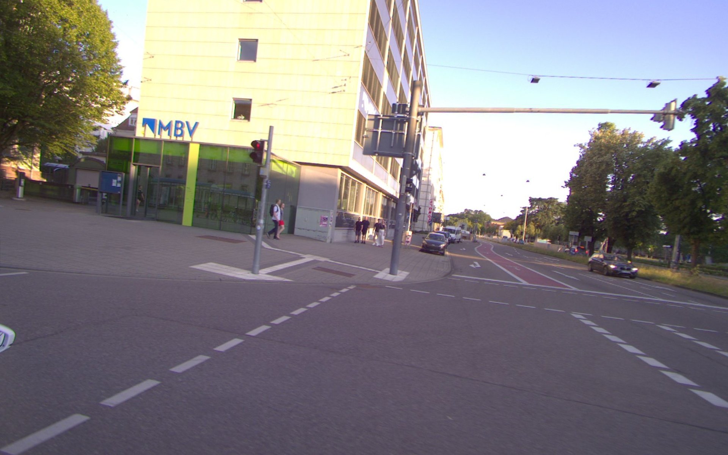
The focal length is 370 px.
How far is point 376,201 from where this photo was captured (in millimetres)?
34200

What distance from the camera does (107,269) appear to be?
769 cm

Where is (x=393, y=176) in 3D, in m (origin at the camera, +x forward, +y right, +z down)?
(37.68, 2.81, -5.95)

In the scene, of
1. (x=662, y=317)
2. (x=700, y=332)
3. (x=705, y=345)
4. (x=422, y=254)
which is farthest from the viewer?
(x=422, y=254)

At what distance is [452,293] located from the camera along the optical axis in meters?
11.1

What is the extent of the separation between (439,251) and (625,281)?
11286 millimetres

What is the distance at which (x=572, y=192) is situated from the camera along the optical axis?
67.2m

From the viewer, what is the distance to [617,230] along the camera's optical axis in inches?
1942

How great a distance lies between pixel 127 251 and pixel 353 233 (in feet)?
58.6

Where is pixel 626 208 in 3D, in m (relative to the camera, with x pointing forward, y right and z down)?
(47.79, 33.29, -3.59)

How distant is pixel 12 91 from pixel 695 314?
98.6ft

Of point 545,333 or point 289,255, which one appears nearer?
point 545,333

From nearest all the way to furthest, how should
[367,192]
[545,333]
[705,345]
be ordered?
1. [545,333]
2. [705,345]
3. [367,192]

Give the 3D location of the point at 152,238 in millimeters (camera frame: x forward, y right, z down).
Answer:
(12445, -7094, 36)

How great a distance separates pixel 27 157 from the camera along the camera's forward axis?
1238 inches

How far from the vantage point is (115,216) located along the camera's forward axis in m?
19.3

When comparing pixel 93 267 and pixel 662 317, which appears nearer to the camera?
pixel 93 267

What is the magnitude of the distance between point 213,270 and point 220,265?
2.13 feet

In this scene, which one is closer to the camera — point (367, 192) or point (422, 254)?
point (422, 254)

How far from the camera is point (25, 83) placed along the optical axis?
1958 centimetres

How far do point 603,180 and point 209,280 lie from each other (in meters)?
60.9

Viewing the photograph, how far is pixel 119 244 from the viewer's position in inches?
415

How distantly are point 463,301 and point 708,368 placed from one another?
189 inches
